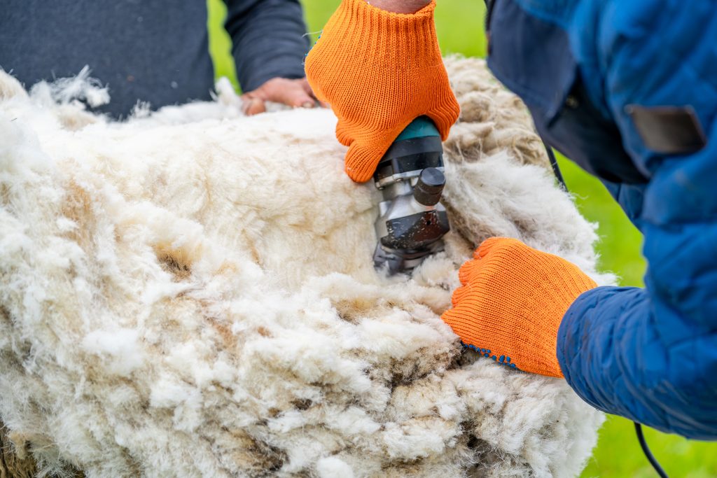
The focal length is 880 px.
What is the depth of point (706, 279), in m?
0.574
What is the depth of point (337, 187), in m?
0.819
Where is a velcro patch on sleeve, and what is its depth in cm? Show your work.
Position in the image: (668, 128)
Edge pixels: (625, 111), (706, 142)
Apparent size = sqrt((706 - 625)**2 + (142 - 111)**2) = 87 px
Real size ~ 5.5 cm
Depth = focal length * real size / apparent size = 880 * 5.5 / 87 = 55.6 cm
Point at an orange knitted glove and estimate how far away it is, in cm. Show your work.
Position in the image: (514, 303)
Edge pixels: (512, 366), (517, 240)
Apparent size = sqrt((517 - 512)**2 + (366 - 240)**2) = 126 px
Real size ~ 10.9 cm
Depth = focal length * real size / apparent size = 880 * 10.9 / 126 = 76.1 cm
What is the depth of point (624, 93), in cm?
57.1
